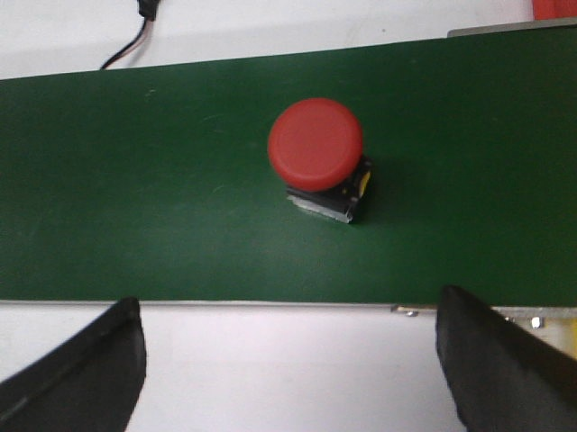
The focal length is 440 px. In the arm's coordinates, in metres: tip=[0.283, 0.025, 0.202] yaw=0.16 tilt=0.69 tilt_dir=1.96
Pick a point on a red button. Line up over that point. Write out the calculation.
Red button: at (315, 139)
Spot straight below the gripper: (349, 338)
Offset right in the image ≈ 0.003 m
Offset up in the image ≈ 0.073 m
Image right, in the arm's axes = (cos(yaw), sin(yaw)) = (cos(0.16), sin(0.16)) = (0.987, 0.159)
Image up, in the arm's axes = (-sin(yaw), cos(yaw)) = (-0.159, 0.987)
Move = offset right × image right + offset up × image up = 0.003 × (0.987, 0.159) + 0.073 × (-0.159, 0.987) = (-0.009, 0.073) m
Target = tip + move = (0.283, 0.025) + (-0.009, 0.073) = (0.274, 0.098) m
Length of the move = √((-0.009)² + 0.073²) = 0.074 m
Lined up already (within 0.02 m)? 0.074 ≥ 0.02, so no
